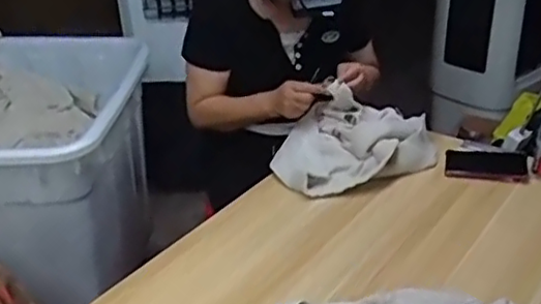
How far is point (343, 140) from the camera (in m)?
1.30
